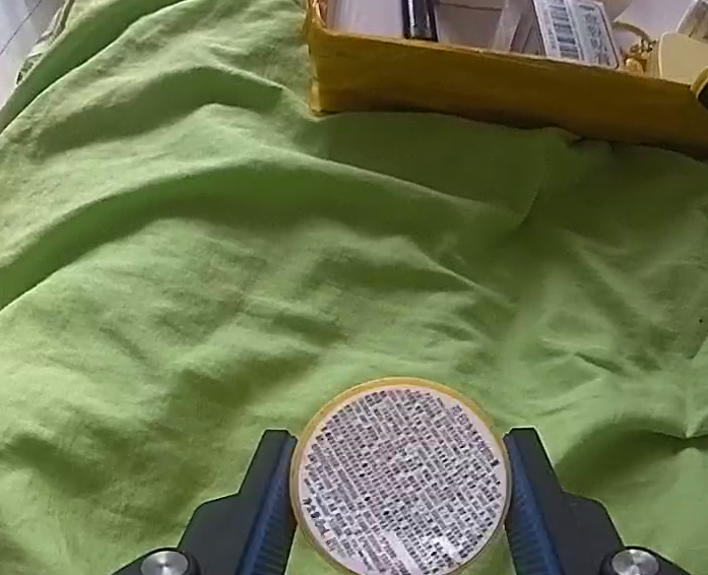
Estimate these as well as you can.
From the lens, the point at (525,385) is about 19.4 centimetres away.
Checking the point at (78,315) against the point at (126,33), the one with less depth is the point at (78,315).
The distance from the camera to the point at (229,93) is 22.7 centimetres.
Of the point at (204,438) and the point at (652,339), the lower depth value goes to the point at (204,438).
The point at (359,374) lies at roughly 18.7 centimetres from the camera.
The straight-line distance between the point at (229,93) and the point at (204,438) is 12.9 centimetres.
